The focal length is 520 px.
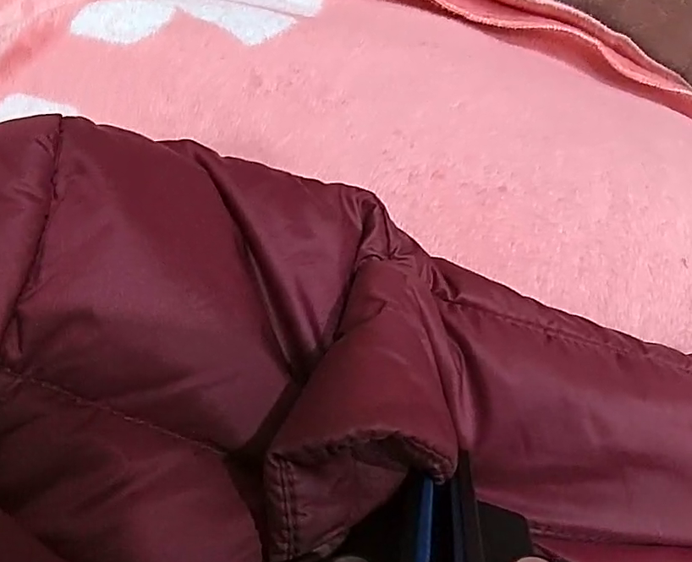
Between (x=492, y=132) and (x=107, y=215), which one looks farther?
(x=492, y=132)

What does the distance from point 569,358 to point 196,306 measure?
87 millimetres

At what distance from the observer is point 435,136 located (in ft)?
0.582

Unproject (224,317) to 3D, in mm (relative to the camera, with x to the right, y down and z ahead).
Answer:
(-24, 7, 102)

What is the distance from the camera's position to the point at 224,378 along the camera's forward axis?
0.325ft

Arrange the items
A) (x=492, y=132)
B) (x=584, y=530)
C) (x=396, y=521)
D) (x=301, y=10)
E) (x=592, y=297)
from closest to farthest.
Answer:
(x=396, y=521) → (x=584, y=530) → (x=592, y=297) → (x=492, y=132) → (x=301, y=10)

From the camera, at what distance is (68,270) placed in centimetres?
9.8

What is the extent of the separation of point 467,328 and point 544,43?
0.655 ft

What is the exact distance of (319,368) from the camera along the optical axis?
10.4 centimetres

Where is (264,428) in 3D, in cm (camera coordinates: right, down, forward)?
(-1.7, 2.9, 10.1)

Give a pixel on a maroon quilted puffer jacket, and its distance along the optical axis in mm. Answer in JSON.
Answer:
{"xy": [117, 328], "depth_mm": 93}

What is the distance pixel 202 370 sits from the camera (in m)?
0.097

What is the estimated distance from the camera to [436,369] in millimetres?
111

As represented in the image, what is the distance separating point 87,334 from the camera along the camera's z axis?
0.304 feet

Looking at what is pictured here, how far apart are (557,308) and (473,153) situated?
6.5 centimetres

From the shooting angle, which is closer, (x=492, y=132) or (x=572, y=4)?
(x=492, y=132)

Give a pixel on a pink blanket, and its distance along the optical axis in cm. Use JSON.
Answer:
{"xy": [523, 167], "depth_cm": 17.7}

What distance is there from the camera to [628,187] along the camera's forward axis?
7.22 inches

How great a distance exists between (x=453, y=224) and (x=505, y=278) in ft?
0.076
